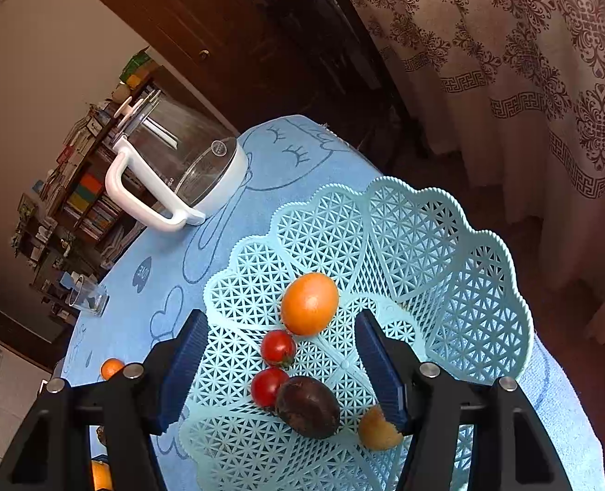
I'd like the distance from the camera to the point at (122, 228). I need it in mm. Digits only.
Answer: 2177
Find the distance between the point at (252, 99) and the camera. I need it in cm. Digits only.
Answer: 174.7
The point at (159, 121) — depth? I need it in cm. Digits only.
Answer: 31.9
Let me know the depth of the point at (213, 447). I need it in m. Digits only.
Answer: 0.143
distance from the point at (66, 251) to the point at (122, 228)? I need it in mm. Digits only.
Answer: 587
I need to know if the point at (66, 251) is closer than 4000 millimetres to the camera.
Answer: Yep.
